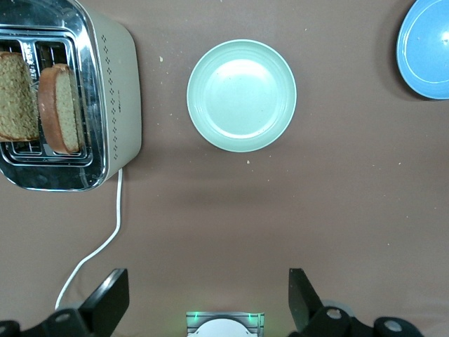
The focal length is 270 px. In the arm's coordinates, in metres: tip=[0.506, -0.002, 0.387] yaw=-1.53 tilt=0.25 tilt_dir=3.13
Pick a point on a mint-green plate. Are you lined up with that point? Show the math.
Mint-green plate: at (242, 87)
Where the gripper would land: (223, 137)
Gap right in the image ≈ 0.037 m
Gap up in the image ≈ 0.093 m
Image right, in the arm's axes = (cos(yaw), sin(yaw)) = (cos(-1.53), sin(-1.53)) = (0.041, -0.999)
Image up, in the arm's axes = (-sin(yaw), cos(yaw)) = (0.999, 0.041)
Move = gap right · image right + gap up · image up = 0.037 · (0.041, -0.999) + 0.093 · (0.999, 0.041) = (0.094, -0.033) m
Goal = tip + move = (0.506, -0.002) + (0.094, -0.033) = (0.600, -0.035) m
Length of the move = √(0.094² + (-0.033)²) = 0.100 m
Lined up (within 0.02 m)? 0.100 ≥ 0.02, so no
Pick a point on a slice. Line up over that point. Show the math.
Slice: at (17, 98)
Where the gripper would land: (223, 137)
Gap right in the image ≈ -0.250 m
Gap up in the image ≈ 0.092 m
Image right, in the arm's axes = (cos(yaw), sin(yaw)) = (cos(-1.53), sin(-1.53)) = (0.041, -0.999)
Image up, in the arm's axes = (-sin(yaw), cos(yaw)) = (0.999, 0.041)
Move = gap right · image right + gap up · image up = -0.250 · (0.041, -0.999) + 0.092 · (0.999, 0.041) = (0.082, 0.254) m
Goal = tip + move = (0.506, -0.002) + (0.082, 0.254) = (0.588, 0.252) m
Length of the move = √(0.082² + 0.254²) = 0.267 m
Lined up already (within 0.02 m)? 0.267 ≥ 0.02, so no
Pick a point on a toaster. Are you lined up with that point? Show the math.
Toaster: at (52, 31)
Where the gripper would land: (223, 137)
Gap right in the image ≈ -0.192 m
Gap up in the image ≈ 0.166 m
Image right, in the arm's axes = (cos(yaw), sin(yaw)) = (cos(-1.53), sin(-1.53)) = (0.041, -0.999)
Image up, in the arm's axes = (-sin(yaw), cos(yaw)) = (0.999, 0.041)
Move = gap right · image right + gap up · image up = -0.192 · (0.041, -0.999) + 0.166 · (0.999, 0.041) = (0.158, 0.199) m
Goal = tip + move = (0.506, -0.002) + (0.158, 0.199) = (0.664, 0.197) m
Length of the move = √(0.158² + 0.199²) = 0.254 m
Lined up (within 0.02 m)? 0.254 ≥ 0.02, so no
